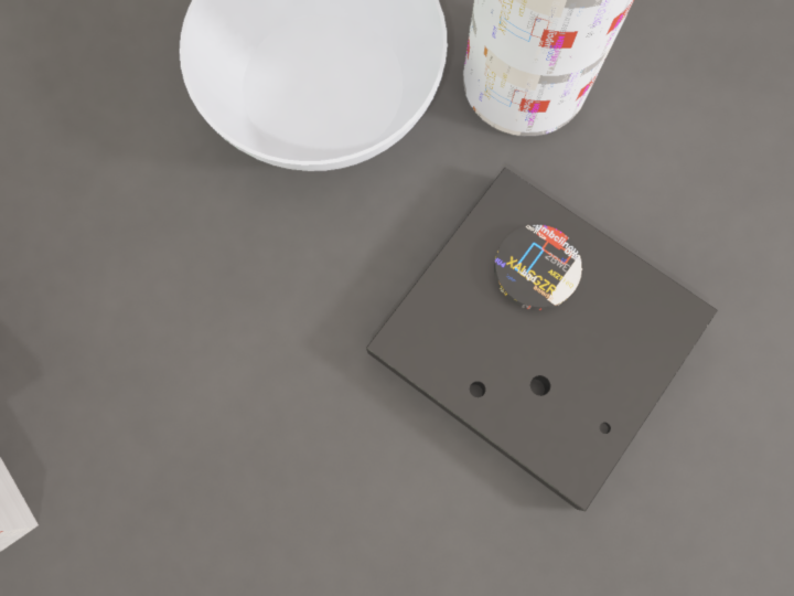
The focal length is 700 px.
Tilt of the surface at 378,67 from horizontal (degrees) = 0
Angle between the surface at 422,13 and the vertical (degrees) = 22
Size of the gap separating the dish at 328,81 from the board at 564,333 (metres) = 0.05
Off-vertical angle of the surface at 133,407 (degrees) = 90
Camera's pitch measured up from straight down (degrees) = 14
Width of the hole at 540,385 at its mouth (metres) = 0.01
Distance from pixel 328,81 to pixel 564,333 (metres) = 0.18
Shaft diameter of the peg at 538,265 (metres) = 0.04
